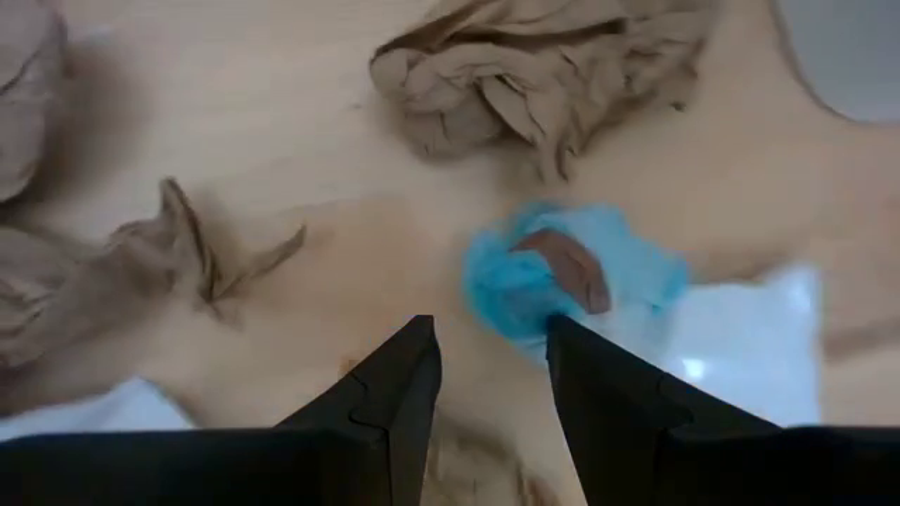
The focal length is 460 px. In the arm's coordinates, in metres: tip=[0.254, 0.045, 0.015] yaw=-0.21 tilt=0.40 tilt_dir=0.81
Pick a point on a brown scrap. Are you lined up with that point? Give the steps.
Brown scrap: pixel (571, 274)
Going straight down, the gripper lands at: (469, 321)
Gap right in the picture: about 0.020 m
Gap up in the picture: about 0.015 m
Picture right, in the arm's axes = (cos(yaw), sin(yaw)) = (cos(-0.21), sin(-0.21)) = (0.978, -0.208)
Picture up, in the arm's axes = (-sin(yaw), cos(yaw)) = (0.208, 0.978)
Move = gap right * picture right + gap up * picture up = 0.020 * (0.978, -0.208) + 0.015 * (0.208, 0.978) = (0.023, 0.011) m
Target = tip + move = (0.254, 0.045) + (0.023, 0.011) = (0.277, 0.056) m
Distance to move = sqrt(0.023^2 + 0.011^2) = 0.025 m
Lined up (within 0.02 m)? 0.025 >= 0.02, so no
